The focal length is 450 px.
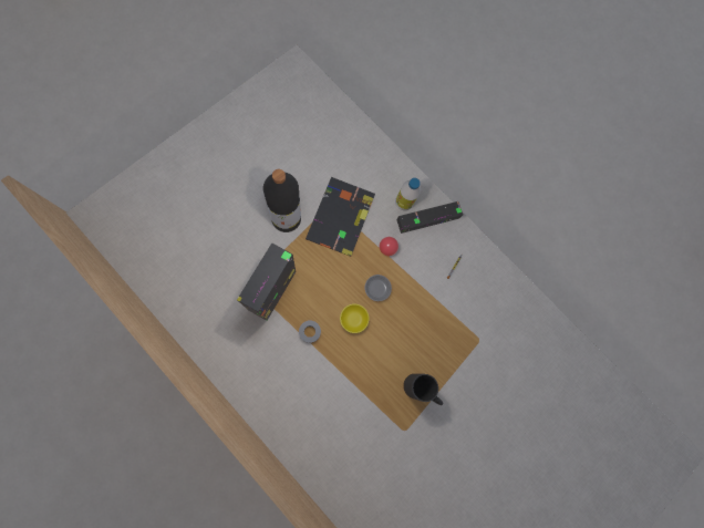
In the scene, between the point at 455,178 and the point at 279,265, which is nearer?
the point at 279,265

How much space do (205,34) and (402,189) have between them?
179.1 cm

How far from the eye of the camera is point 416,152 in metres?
2.38

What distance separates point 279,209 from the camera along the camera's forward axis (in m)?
1.14

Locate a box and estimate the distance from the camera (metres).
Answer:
(430, 217), 1.340 metres

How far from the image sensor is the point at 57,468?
1.91 metres

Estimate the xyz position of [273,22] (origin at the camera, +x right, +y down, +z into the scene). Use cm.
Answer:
(-42.7, -132.0, 247.7)

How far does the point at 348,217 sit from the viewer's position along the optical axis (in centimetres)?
134.8

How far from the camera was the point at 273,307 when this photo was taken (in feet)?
4.12

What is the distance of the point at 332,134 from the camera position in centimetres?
141.5

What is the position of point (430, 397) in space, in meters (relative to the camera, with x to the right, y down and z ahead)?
(0.202, 0.347, 1.177)

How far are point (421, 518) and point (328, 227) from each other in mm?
829

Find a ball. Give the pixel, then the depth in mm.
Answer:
(389, 246), 1291 mm

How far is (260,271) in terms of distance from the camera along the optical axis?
1.08 metres

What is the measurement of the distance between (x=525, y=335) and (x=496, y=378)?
15.2cm

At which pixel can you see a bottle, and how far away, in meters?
[409,194], 1.268 meters

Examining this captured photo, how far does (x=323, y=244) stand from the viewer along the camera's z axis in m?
1.32

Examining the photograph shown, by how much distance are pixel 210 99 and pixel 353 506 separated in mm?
2024

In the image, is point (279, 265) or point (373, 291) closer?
point (279, 265)

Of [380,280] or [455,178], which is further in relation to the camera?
[455,178]
